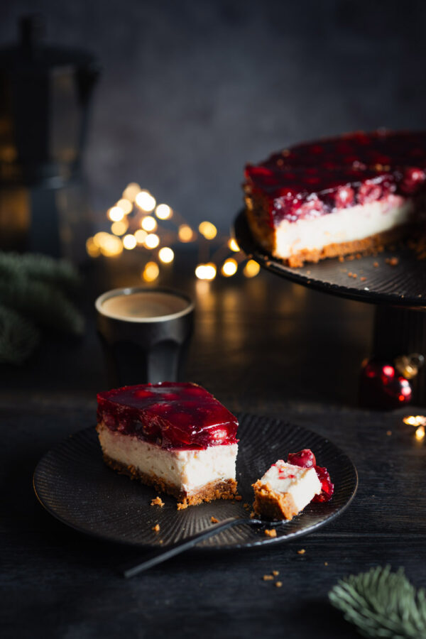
Operator: Before I go further, how long is the dark ceramic plate at (136, 516)? (Unit: centimetres) Answer in a sentence.
Robot: In real life, the dark ceramic plate at (136, 516) is about 21 centimetres long.
Operator: How far is the fork from me, looking through this camera? (Unit: centimetres) Tell me briefly.
Robot: Measured from the camera, the fork is 75 centimetres away.
Operator: Let me know whether the dark ceramic mug exceeds 4 centimetres in width.
Robot: yes
Operator: nearer the camera? the dark ceramic mug or the dark ceramic plate at (136, 516)
Answer in a sentence.
Robot: Between the dark ceramic mug and the dark ceramic plate at (136, 516), the one that comes first in depth is the dark ceramic plate.
